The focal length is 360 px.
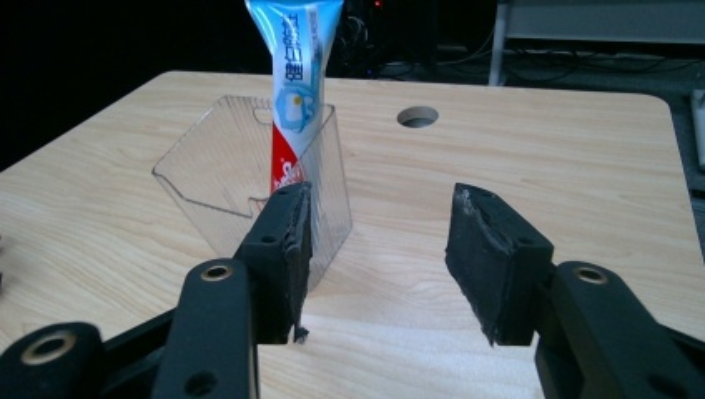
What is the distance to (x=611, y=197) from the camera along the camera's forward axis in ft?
0.97

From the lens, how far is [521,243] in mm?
73

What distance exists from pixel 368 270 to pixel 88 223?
1.058ft

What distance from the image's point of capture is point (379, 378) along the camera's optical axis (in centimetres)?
22.6

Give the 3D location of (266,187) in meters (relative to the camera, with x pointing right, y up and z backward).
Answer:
(-0.082, 0.013, -0.352)

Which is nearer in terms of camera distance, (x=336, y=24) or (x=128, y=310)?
(x=336, y=24)

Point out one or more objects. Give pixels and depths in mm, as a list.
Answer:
- container (250, 178): 334 mm
- toothpaste tube (295, 75): 213 mm

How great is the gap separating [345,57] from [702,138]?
1.39 metres

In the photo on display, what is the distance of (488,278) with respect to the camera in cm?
8.3

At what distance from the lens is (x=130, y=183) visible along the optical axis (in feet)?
1.44

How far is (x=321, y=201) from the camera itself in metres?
0.26

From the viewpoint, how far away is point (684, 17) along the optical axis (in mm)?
1203

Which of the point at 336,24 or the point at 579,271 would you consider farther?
the point at 336,24

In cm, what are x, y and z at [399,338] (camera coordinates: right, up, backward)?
(3.3, -9.3, -24.2)

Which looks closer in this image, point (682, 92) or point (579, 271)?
point (579, 271)

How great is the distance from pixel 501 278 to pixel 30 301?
0.42 meters

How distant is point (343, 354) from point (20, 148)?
2.728 ft

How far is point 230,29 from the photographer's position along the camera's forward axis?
1.41 meters
